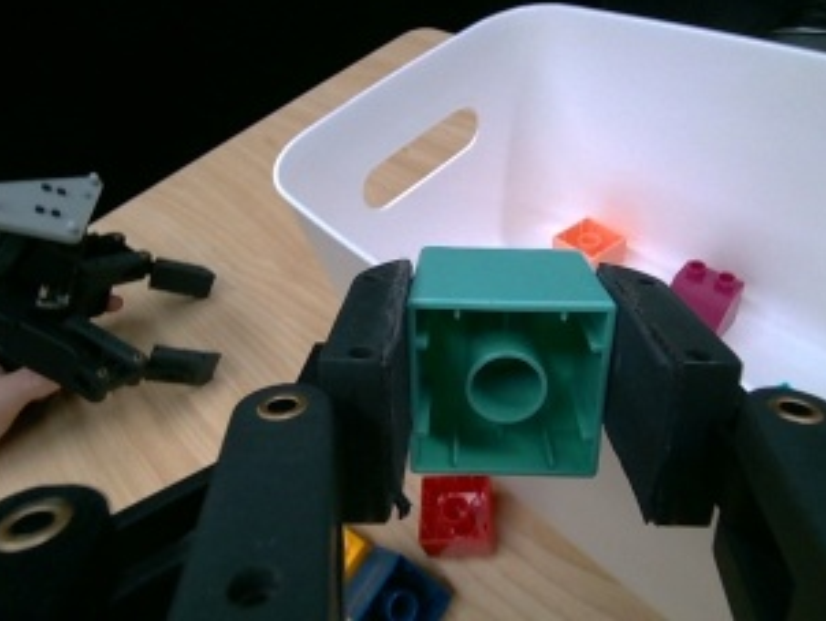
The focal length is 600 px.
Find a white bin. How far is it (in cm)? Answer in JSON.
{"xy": [821, 170], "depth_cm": 25.4}
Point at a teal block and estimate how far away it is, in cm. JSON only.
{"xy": [531, 326], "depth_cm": 10.3}
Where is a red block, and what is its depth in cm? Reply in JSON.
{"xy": [455, 532], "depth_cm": 26.5}
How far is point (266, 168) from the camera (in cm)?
53.0
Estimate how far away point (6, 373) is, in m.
0.342
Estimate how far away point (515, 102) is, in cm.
33.9
